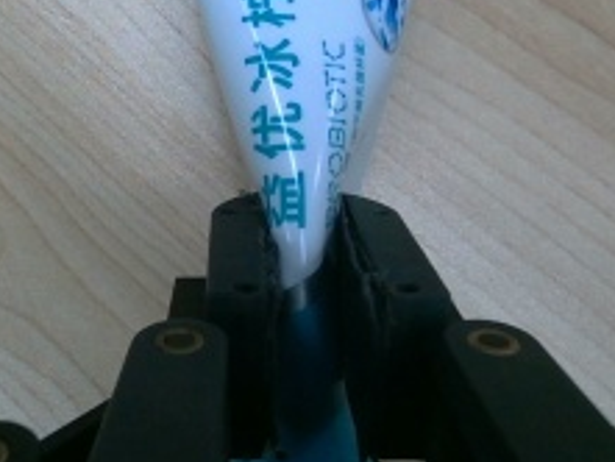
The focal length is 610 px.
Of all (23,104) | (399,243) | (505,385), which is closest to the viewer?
(505,385)

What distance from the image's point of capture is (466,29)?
0.416ft

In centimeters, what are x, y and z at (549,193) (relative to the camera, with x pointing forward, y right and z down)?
(12.9, 4.9, -0.8)

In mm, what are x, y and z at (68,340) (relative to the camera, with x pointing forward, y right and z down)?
(120, -49, 23)

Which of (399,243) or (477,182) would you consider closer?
(399,243)

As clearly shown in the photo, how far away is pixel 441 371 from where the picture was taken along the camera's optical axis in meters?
0.07

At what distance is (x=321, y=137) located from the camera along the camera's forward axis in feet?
0.28

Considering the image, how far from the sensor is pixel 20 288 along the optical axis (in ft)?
0.39

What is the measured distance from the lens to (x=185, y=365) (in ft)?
0.21

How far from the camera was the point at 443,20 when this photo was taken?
126mm

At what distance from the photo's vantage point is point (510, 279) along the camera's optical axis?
0.13 meters

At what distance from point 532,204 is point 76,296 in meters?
0.10

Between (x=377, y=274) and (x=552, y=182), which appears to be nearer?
(x=377, y=274)

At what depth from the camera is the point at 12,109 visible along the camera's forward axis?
0.12 meters

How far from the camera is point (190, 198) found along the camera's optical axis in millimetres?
122

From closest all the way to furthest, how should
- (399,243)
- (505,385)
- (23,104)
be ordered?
1. (505,385)
2. (399,243)
3. (23,104)

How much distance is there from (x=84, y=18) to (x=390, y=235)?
0.08m

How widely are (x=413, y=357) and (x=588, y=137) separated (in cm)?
7.7

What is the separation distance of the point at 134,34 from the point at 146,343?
0.252 ft

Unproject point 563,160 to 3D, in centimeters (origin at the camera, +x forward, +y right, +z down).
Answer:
(12.9, 5.2, -1.5)

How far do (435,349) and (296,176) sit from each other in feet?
0.10

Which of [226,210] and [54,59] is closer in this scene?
[226,210]
